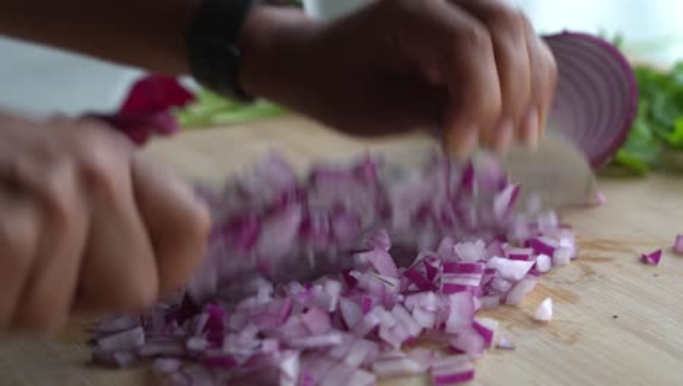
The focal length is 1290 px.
how far away is the red onion @ (593, 94) from the camera in this shot
[inches] Roughly is fine. Leave out the unit. Answer: 29
